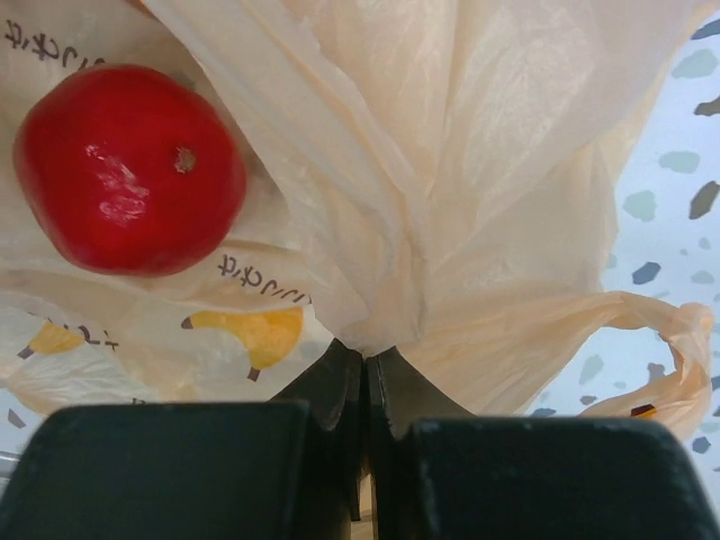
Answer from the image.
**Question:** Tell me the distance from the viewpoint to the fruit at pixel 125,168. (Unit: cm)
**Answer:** About 13.7 centimetres

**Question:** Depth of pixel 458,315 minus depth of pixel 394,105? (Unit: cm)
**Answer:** About 3.4 centimetres

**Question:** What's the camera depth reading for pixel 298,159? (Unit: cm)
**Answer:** About 12.8 centimetres

